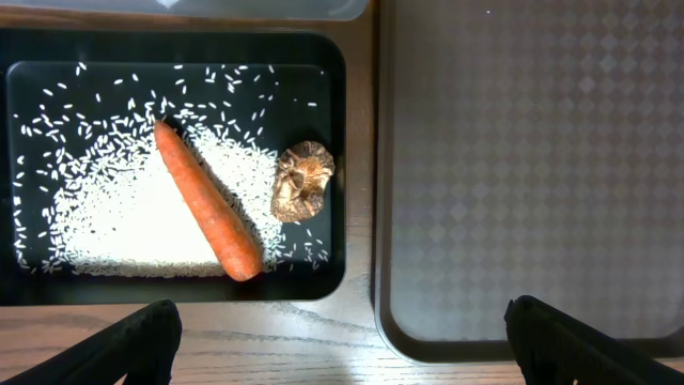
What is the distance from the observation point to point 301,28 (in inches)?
10.74

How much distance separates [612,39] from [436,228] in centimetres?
21.5

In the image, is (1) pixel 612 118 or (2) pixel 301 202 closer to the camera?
(2) pixel 301 202

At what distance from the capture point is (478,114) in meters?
0.284

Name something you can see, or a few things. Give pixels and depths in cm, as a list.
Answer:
- rice (118, 220): 27.5 cm

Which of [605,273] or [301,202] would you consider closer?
[301,202]

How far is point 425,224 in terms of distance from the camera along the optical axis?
28.7 cm

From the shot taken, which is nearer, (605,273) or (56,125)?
(56,125)

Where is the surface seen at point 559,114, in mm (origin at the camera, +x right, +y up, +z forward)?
(179, 65, 287)

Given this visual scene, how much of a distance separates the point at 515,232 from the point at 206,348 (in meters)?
0.275

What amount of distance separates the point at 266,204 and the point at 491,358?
22.5 centimetres

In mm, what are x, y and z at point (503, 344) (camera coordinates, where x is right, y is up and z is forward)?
(137, -131, 296)

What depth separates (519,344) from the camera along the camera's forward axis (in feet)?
0.293

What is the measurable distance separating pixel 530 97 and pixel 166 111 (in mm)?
295

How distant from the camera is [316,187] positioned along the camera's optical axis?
0.256 meters

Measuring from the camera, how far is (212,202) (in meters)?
0.255

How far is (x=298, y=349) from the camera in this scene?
0.290 metres

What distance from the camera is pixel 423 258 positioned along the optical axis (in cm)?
28.8
